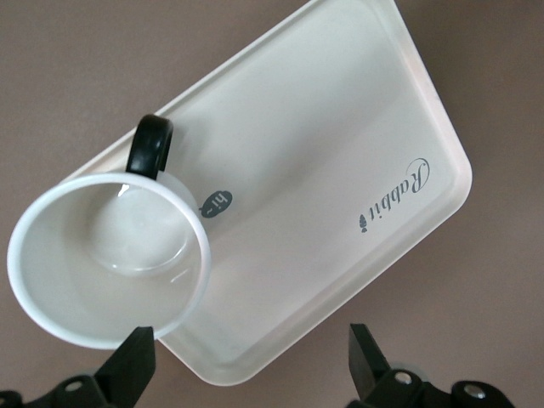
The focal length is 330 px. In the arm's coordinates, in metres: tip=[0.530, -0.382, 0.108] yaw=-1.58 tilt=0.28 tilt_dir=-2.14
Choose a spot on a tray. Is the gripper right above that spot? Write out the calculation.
Tray: pixel (320, 132)
Where the gripper would land: (229, 251)
Offset right in the image ≈ 0.079 m
Offset up in the image ≈ 0.096 m
Image right, in the arm's axes = (cos(yaw), sin(yaw)) = (cos(-1.58), sin(-1.58)) = (-0.009, -1.000)
Image up, in the arm's axes = (-sin(yaw), cos(yaw)) = (1.000, -0.009)
Move = offset right × image right + offset up × image up = 0.079 × (-0.009, -1.000) + 0.096 × (1.000, -0.009) = (0.095, -0.080) m
Target = tip + move = (0.530, -0.382) + (0.095, -0.080) = (0.625, -0.462) m
Distance to move = √(0.095² + (-0.080)²) = 0.124 m
Lined up (within 0.02 m)? 0.124 ≥ 0.02, so no
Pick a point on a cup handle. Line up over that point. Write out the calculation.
Cup handle: pixel (150, 146)
Where the gripper would land: (229, 251)
Offset right in the image ≈ -0.045 m
Offset up in the image ≈ 0.091 m
Image right, in the arm's axes = (cos(yaw), sin(yaw)) = (cos(-1.58), sin(-1.58)) = (-0.009, -1.000)
Image up, in the arm's axes = (-sin(yaw), cos(yaw)) = (1.000, -0.009)
Move = offset right × image right + offset up × image up = -0.045 × (-0.009, -1.000) + 0.091 × (1.000, -0.009) = (0.091, 0.044) m
Target = tip + move = (0.530, -0.382) + (0.091, 0.044) = (0.621, -0.338) m
Distance to move = √(0.091² + 0.044²) = 0.101 m
Lined up before moving (within 0.02 m)? 0.101 ≥ 0.02, so no
